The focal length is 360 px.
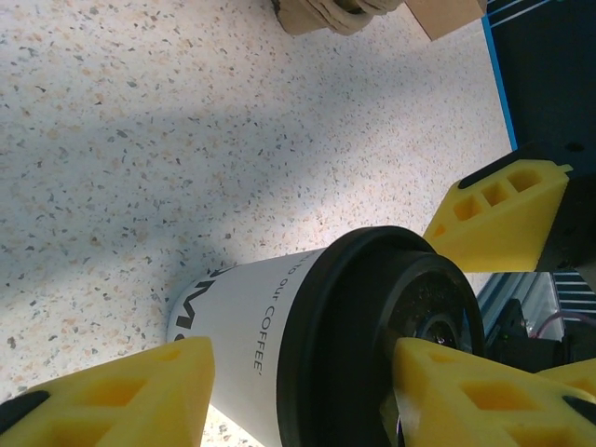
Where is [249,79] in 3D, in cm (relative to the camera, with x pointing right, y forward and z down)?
(-3.0, 22.6, -9.0)

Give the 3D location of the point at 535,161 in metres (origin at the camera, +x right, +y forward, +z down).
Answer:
(0.094, 0.142, -0.024)

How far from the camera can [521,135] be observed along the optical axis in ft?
2.018

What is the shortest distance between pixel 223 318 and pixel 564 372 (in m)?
0.107

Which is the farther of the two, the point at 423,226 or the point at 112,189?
the point at 423,226

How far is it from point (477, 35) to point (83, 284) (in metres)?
0.589

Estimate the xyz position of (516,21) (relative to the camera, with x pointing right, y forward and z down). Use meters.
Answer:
(0.347, 0.569, -0.319)

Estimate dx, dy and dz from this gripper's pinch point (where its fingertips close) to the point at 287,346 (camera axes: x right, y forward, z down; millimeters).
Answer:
(-4, 0, -2)

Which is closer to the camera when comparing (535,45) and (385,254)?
(385,254)

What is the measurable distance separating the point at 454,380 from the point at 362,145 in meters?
0.251

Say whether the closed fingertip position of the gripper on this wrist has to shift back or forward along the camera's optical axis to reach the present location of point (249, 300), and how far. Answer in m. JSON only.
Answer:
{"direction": "forward", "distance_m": 0.029}

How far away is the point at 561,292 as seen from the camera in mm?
648

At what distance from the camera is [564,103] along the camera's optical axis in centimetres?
56.2

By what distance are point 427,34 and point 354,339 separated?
42.1 centimetres

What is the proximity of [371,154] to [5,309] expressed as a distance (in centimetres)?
26.0

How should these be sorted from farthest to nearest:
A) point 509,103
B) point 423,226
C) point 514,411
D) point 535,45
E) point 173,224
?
point 509,103 → point 535,45 → point 423,226 → point 173,224 → point 514,411

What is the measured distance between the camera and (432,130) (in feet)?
1.277

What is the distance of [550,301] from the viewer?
62.5 centimetres

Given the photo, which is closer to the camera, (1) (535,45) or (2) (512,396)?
(2) (512,396)

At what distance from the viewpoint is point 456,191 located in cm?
15.7

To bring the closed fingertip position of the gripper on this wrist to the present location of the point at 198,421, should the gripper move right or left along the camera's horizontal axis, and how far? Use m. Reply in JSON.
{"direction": "left", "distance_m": 0.024}

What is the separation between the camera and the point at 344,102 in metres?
0.288

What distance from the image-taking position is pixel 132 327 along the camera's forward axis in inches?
6.47

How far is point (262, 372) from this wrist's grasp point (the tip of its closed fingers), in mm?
17

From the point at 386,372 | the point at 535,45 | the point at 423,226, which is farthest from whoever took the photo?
the point at 535,45

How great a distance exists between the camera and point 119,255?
0.164 meters

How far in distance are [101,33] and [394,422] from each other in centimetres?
19.8
